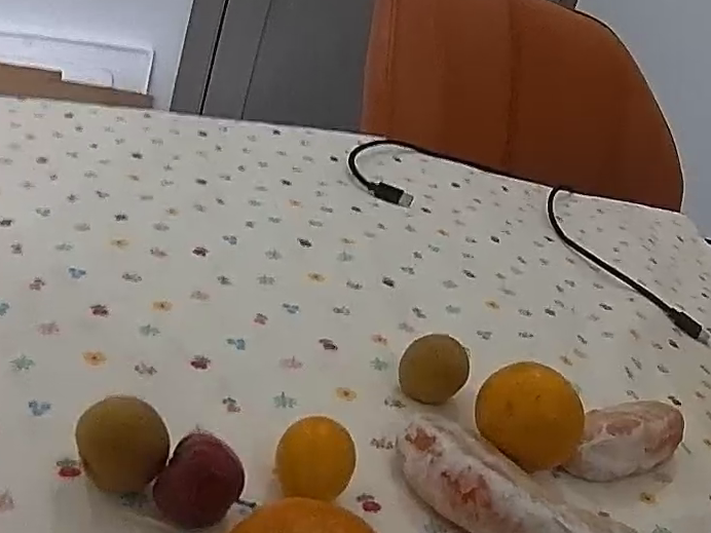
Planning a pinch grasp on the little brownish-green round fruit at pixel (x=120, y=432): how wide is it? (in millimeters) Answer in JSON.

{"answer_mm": 24}

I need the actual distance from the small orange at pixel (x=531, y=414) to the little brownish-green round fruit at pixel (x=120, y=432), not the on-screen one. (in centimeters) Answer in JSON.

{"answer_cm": 13.2}

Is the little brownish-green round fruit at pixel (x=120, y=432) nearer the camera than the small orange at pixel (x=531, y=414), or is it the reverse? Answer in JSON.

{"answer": "little brownish-green round fruit"}

